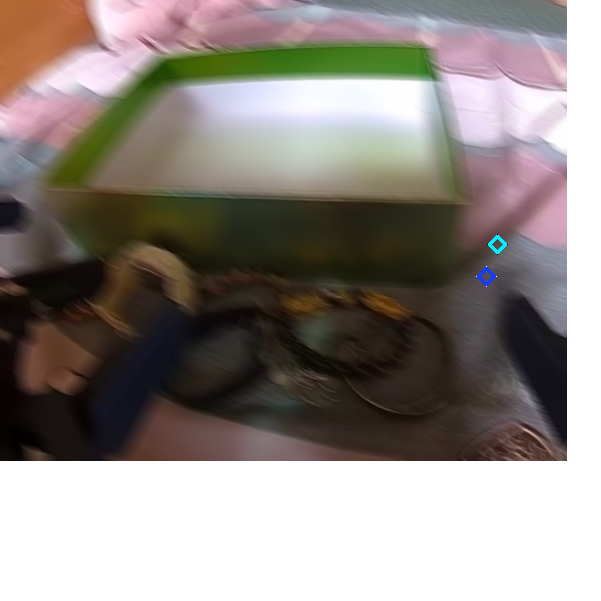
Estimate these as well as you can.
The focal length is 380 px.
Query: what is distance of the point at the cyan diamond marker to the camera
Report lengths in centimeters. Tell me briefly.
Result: 21.3 cm from the camera.
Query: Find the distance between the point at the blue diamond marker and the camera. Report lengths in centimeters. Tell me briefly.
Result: Somewhere near 20.2 cm.
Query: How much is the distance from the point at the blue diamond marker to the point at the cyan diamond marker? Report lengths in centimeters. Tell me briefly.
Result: That's roughly 2.6 cm.
